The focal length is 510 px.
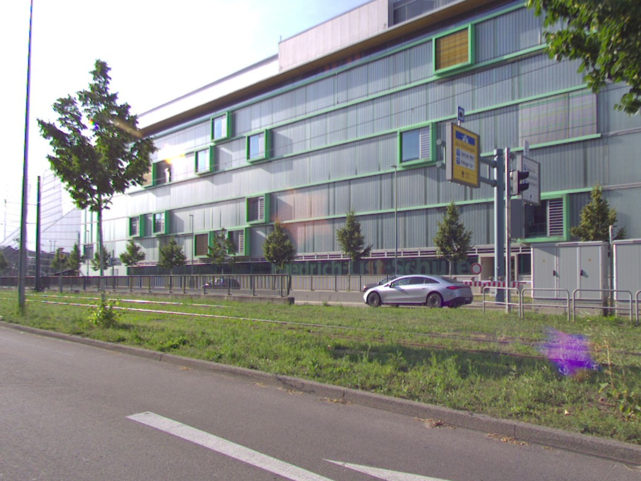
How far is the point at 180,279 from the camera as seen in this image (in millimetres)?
29277

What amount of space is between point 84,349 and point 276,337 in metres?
3.72

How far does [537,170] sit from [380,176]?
21.8m

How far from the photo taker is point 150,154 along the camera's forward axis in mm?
13780

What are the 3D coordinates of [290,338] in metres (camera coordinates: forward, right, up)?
(11.20, -0.64, -2.10)

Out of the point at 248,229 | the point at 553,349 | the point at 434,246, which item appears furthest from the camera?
the point at 248,229

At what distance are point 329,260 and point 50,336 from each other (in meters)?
40.9

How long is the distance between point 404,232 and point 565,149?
1519 cm

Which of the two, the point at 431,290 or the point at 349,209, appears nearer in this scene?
the point at 431,290

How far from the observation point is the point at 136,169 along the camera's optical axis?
1376cm

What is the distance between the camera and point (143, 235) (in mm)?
80446

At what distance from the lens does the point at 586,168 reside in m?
34.5

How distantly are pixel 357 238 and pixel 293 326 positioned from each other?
92.8 feet

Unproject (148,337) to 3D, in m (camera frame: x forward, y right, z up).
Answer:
(10.80, -3.54, -1.96)

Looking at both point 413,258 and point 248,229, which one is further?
point 248,229

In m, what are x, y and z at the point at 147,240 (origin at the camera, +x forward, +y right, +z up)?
(79.33, -25.91, -0.02)

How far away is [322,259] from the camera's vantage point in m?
52.7

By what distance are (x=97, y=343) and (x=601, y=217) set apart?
28.2 metres

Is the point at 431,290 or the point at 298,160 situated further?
the point at 298,160

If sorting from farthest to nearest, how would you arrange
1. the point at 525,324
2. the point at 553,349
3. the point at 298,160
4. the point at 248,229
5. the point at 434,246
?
the point at 248,229
the point at 298,160
the point at 434,246
the point at 525,324
the point at 553,349

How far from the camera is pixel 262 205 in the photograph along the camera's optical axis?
63.0 meters

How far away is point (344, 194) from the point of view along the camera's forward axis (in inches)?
1999

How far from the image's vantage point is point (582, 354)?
330 inches
